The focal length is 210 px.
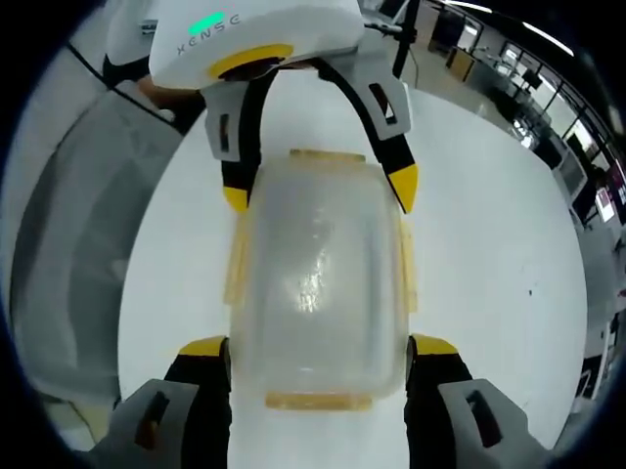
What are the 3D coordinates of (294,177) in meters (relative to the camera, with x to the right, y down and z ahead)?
(-0.018, -0.054, 0.171)

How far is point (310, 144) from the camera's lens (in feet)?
0.85

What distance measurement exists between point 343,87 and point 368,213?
0.353 feet

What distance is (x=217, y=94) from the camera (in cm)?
8.7

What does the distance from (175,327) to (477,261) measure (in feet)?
1.19

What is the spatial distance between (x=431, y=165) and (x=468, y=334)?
9.46 inches

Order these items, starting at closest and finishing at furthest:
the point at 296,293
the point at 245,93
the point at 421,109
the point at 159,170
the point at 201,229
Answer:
the point at 245,93 < the point at 296,293 < the point at 201,229 < the point at 159,170 < the point at 421,109

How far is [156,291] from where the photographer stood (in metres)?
0.17

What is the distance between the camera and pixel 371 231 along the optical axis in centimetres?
16.9

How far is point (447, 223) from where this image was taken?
22.7 centimetres

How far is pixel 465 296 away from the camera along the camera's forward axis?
19.1 cm

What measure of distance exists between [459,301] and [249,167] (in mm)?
248

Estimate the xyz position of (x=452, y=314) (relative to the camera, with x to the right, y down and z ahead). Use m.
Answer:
(0.151, 0.082, 0.183)

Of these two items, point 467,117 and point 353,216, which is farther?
point 467,117

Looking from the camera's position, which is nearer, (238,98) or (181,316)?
(238,98)

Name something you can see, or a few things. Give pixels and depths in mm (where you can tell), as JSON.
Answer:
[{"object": "chair", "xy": [68, 255]}, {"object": "container", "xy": [318, 284], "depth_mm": 158}]

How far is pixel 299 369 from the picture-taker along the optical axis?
13.1 centimetres

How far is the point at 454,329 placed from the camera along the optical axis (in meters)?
0.18
